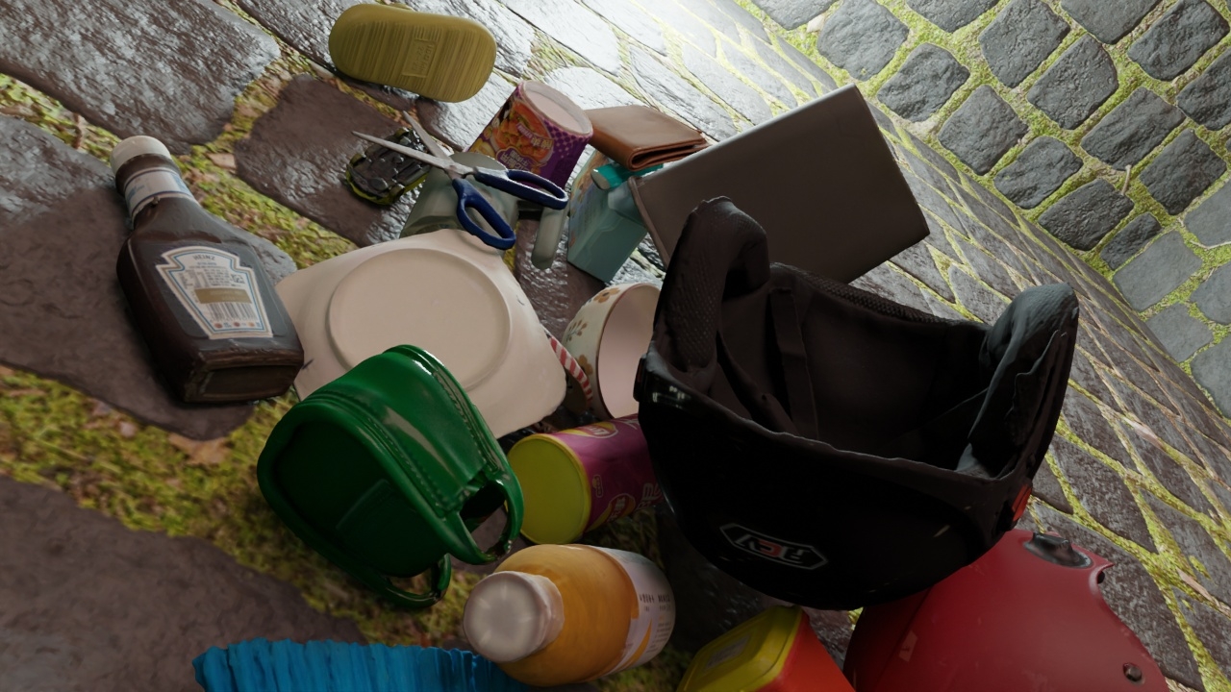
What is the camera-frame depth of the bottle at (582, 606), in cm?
45.1
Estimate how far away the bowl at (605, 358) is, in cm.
70.0
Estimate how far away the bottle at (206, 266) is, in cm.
52.9
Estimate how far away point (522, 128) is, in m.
0.82
